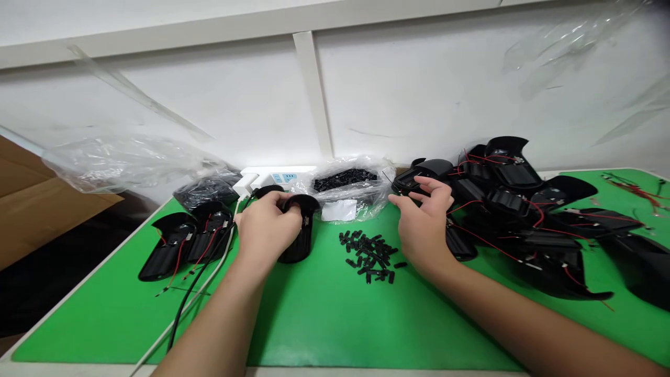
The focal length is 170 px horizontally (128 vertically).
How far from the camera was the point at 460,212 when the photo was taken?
0.940 ft

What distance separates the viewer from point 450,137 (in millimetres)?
352

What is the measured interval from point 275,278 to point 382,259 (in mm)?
170

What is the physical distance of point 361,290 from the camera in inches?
9.07

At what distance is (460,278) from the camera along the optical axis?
0.162 m

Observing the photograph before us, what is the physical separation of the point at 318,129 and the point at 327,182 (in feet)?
0.477

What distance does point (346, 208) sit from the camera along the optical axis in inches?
12.70

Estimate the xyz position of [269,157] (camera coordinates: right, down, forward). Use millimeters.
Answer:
(-160, -96, 381)

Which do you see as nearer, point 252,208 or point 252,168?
point 252,208

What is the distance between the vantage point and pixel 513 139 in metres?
0.313

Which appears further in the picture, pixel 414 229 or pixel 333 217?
pixel 333 217

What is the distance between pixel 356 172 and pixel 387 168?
3.60 inches

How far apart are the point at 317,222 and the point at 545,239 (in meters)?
0.352

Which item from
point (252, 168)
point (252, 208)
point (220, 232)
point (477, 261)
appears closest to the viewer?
point (252, 208)

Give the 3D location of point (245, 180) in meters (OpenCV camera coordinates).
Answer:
(-0.207, -0.024, 0.367)

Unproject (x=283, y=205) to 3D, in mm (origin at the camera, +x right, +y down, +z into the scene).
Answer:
(-79, 31, 233)

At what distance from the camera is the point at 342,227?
0.312m

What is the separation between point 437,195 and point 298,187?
21.9 centimetres

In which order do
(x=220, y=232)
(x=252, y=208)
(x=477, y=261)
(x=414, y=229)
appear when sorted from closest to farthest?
(x=414, y=229)
(x=252, y=208)
(x=477, y=261)
(x=220, y=232)

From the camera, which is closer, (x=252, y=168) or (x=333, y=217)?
(x=333, y=217)

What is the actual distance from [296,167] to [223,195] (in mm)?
174

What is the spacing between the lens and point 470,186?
29.6 cm

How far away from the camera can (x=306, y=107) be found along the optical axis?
0.916ft
